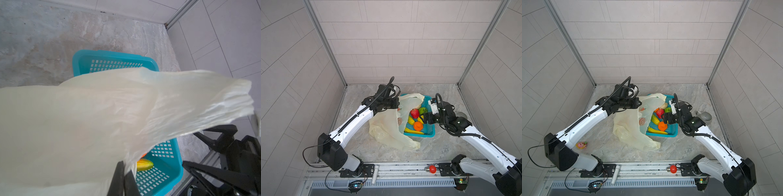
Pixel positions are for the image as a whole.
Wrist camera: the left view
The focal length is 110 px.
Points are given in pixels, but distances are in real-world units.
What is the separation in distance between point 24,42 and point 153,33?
52.7 cm

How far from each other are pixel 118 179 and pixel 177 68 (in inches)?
25.09

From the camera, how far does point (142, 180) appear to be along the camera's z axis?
30.5 centimetres

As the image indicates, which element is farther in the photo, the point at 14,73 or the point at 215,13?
the point at 215,13

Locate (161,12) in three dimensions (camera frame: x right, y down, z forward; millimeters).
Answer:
(153, -403, 579)

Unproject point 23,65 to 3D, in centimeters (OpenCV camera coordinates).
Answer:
(-26.7, -7.5, 25.5)

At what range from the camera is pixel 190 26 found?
2.214 feet

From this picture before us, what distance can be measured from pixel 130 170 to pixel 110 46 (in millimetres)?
414

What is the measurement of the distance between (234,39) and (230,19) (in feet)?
0.28

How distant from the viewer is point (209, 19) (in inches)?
23.87

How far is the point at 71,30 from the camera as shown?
0.35 metres

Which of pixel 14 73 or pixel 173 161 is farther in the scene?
pixel 173 161

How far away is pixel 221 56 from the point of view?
0.59 meters

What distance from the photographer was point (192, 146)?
1.765ft

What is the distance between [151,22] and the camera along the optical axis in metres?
0.60

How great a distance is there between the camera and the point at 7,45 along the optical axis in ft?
0.81

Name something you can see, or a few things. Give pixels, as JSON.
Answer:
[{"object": "bag", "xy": [71, 119]}]

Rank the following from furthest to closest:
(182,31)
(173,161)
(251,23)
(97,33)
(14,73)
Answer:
(182,31), (251,23), (97,33), (173,161), (14,73)
